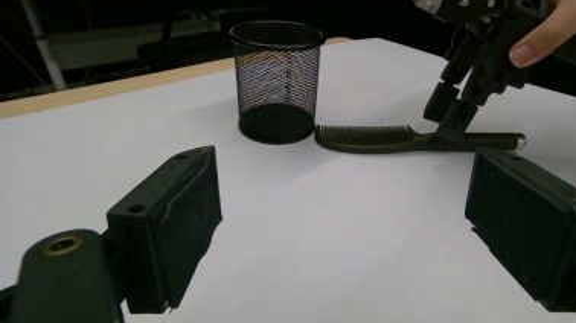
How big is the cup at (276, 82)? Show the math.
Physical span ≈ 12.8 cm
Opposite edges: (276, 20), (276, 143)
Span in pixels = 143 - 20 = 123 px
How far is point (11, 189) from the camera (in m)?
0.25
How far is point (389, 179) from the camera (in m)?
0.30
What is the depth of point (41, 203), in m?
0.24
